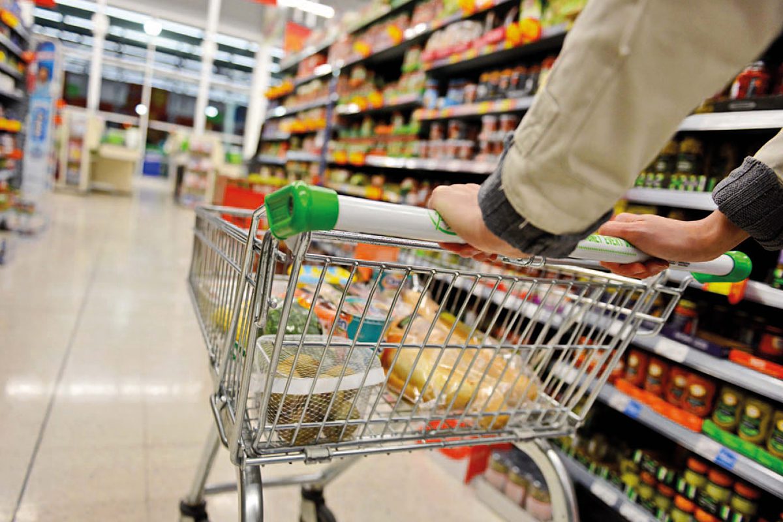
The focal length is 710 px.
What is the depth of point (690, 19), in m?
0.56
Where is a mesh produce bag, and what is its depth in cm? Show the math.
Pixel: (317, 388)
Opposite edges: (251, 389), (380, 388)
Apparent size = sqrt((380 - 251)^2 + (389 - 388)^2) = 129 px
Actual size ≈ 15.8 cm
Depth = focal length * actual size / apparent size = 710 * 15.8 / 129 = 87.0 cm
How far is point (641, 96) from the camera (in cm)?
56.7
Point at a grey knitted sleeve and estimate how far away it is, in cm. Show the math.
Pixel: (519, 226)
Opposite edges: (478, 192), (572, 250)
Apparent size = sqrt((572 - 478)^2 + (250 - 192)^2) = 110 px
Actual size ≈ 9.8 cm
Depth = focal length * actual size / apparent size = 710 * 9.8 / 110 = 63.3 cm
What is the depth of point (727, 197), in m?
0.84
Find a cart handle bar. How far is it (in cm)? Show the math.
Pixel: (428, 224)
Opposite edges: (267, 205), (749, 271)
Apparent size = sqrt((749 - 267)^2 + (271 - 205)^2) = 486 px
Actual size ≈ 48.2 cm
Depth = focal length * actual size / apparent size = 710 * 48.2 / 486 = 70.4 cm
